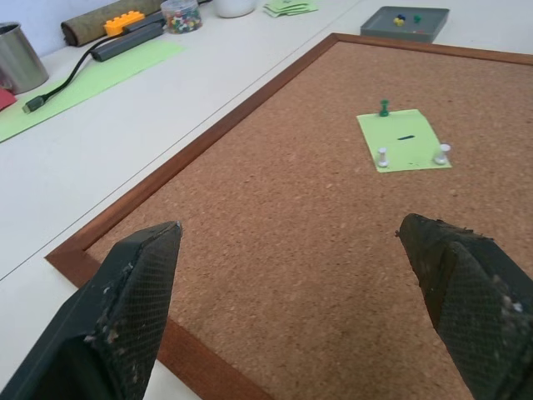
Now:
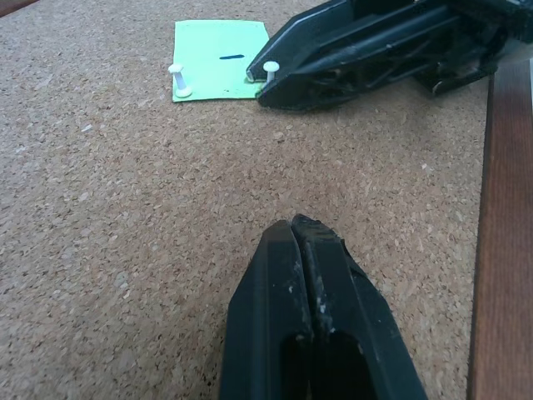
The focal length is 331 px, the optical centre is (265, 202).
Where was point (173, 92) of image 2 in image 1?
[375, 163]
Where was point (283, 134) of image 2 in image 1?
[456, 191]
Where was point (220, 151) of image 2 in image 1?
[416, 201]
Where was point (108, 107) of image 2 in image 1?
[337, 172]
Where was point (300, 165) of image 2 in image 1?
[472, 211]
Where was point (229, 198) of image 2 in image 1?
hidden
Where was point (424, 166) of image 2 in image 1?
out of view
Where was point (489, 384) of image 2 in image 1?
out of view
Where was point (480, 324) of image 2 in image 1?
out of view
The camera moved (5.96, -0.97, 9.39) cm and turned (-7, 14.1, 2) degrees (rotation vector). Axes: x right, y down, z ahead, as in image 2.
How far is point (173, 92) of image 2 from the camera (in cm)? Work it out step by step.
Same point in image 1: (375, 163)
Lens distortion: small
Without the rotation = (375, 163) rotated by (7, -14.1, -2) degrees = (289, 122)
Disparity in x = 289 - 173 = 116 px
Pixels from centre = 289 - 265 = 24 px
Depth = (focal length * move right - pixels from centre * move ahead) / disparity = (331 * 5.96 - 24 * 9.39) / 116 = (1972.76 - 225.36) / 116 = 1747.4 / 116 = 15.1 cm
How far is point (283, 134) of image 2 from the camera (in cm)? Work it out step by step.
Same point in image 1: (456, 191)
Lens distortion: small
Without the rotation = (456, 191) rotated by (7, -14.1, -2) degrees = (360, 148)
Disparity in x = 360 - 283 = 77 px
Pixels from centre = 360 - 265 = 95 px
Depth = (focal length * move right - pixels from centre * move ahead) / disparity = (331 * 5.96 - 95 * 9.39) / 77 = (1972.76 - 892.05) / 77 = 1080.71 / 77 = 14.0 cm
